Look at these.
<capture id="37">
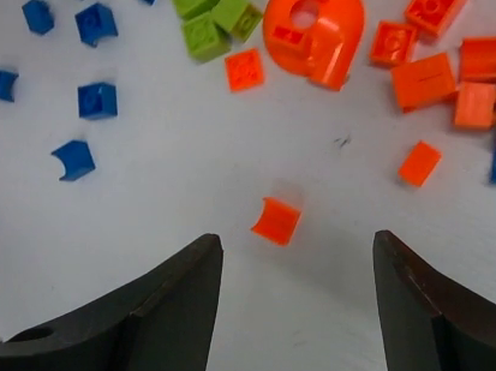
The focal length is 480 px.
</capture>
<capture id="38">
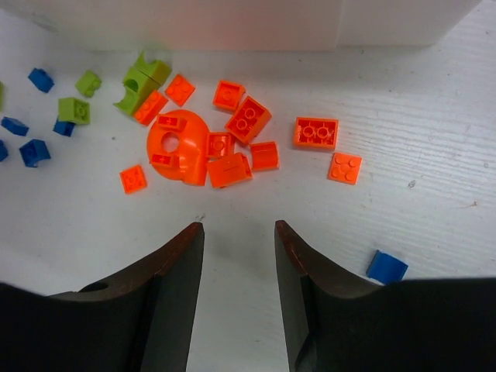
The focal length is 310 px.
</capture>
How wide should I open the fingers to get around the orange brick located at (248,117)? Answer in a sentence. The breadth of the orange brick located at (248,117) is about 0.018 m.
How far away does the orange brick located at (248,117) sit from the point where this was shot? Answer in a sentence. The distance from the camera to the orange brick located at (248,117) is 0.180 m.
